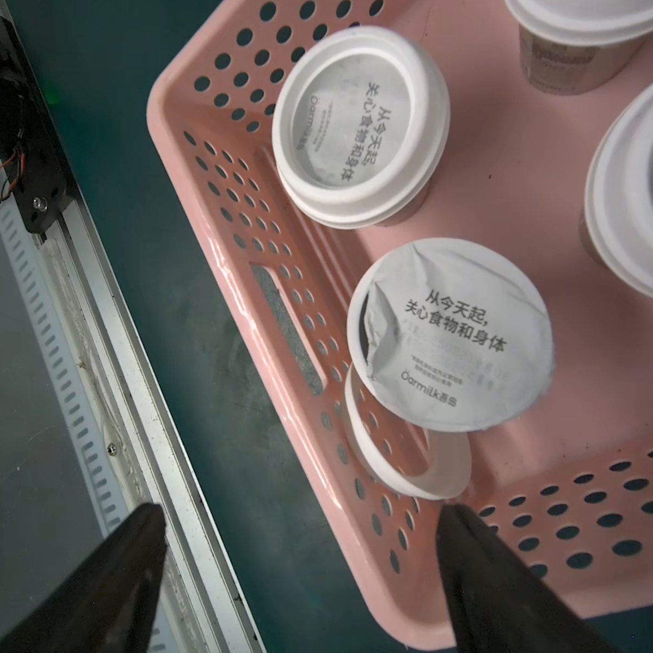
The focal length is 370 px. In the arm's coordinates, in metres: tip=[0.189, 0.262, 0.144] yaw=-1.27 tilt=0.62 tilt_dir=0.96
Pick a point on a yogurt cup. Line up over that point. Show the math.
Yogurt cup: pixel (360, 128)
Going straight down, the gripper lands at: (358, 450)
Gap right in the picture ≈ 0.001 m
Gap up in the picture ≈ 0.126 m
Picture right, in the arm's axes = (cos(yaw), sin(yaw)) = (cos(-1.27), sin(-1.27)) = (0.296, -0.955)
Picture up, in the arm's axes = (-sin(yaw), cos(yaw)) = (0.955, 0.296)
Move = gap right * picture right + gap up * picture up = 0.001 * (0.296, -0.955) + 0.126 * (0.955, 0.296) = (0.121, 0.036) m
New position = tip + move = (0.189, 0.262) + (0.121, 0.036) = (0.310, 0.298) m
Distance to move = sqrt(0.121^2 + 0.036^2) = 0.126 m
Already lined up (within 0.02 m)? 0.126 >= 0.02, so no
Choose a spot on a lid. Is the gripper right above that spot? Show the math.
Lid: pixel (451, 345)
Going straight down, the gripper lands at: (358, 450)
Gap right in the picture ≈ 0.036 m
Gap up in the picture ≈ 0.043 m
Picture right, in the arm's axes = (cos(yaw), sin(yaw)) = (cos(-1.27), sin(-1.27)) = (0.296, -0.955)
Picture up, in the arm's axes = (-sin(yaw), cos(yaw)) = (0.955, 0.296)
Move = gap right * picture right + gap up * picture up = 0.036 * (0.296, -0.955) + 0.043 * (0.955, 0.296) = (0.052, -0.022) m
New position = tip + move = (0.189, 0.262) + (0.052, -0.022) = (0.241, 0.240) m
Distance to move = sqrt(0.052^2 + (-0.022)^2) = 0.056 m
Lined up (within 0.02 m)? 0.056 >= 0.02, so no
